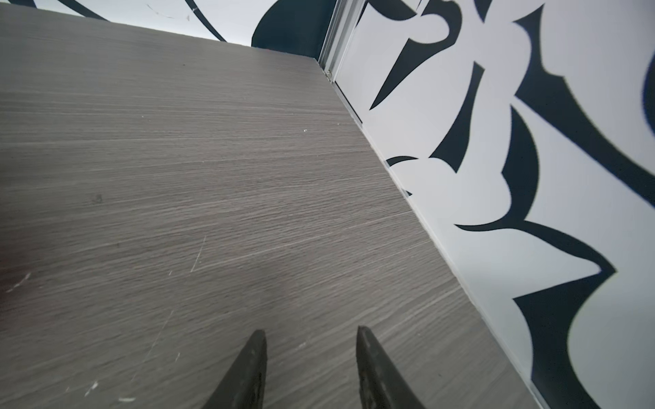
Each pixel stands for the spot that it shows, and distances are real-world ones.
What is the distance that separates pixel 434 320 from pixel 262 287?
6.30 inches

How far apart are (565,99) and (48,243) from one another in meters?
0.42

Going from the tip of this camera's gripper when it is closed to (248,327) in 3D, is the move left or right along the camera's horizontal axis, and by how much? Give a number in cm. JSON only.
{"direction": "left", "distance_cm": 4.3}

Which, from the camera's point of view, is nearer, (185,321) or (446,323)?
(185,321)

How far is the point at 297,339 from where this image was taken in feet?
0.54

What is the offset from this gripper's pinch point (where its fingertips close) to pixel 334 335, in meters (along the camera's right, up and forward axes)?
(0.018, -0.041, 0.080)

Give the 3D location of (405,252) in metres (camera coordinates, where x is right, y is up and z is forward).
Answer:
(0.099, -0.045, 0.246)

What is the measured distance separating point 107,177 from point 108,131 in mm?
53

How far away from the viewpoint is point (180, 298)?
15.5cm

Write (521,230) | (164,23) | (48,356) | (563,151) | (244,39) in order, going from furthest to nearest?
(244,39), (164,23), (521,230), (563,151), (48,356)

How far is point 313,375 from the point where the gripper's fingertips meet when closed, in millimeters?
84

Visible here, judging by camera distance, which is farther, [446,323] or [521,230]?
[521,230]

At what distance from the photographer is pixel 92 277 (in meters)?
0.14

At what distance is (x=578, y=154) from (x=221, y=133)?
13.51 inches

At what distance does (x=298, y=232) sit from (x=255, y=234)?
4.0cm

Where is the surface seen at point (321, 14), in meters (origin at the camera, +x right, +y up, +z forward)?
(0.016, 0.327, 0.415)

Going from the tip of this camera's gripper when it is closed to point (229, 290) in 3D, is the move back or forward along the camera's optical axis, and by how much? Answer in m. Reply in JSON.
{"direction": "forward", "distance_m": 0.073}

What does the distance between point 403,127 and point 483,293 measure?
0.798 feet

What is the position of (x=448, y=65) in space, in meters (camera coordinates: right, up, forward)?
(0.172, 0.169, 0.290)

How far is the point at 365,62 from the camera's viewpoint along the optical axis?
0.41m

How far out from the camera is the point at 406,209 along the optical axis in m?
0.28

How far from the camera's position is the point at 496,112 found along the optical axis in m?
0.25

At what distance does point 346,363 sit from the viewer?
0.17 metres

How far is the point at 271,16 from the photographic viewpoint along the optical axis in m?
0.39

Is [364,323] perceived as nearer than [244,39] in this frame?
Yes

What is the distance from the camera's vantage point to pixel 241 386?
64 mm

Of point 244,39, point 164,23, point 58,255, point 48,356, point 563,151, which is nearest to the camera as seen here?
point 48,356
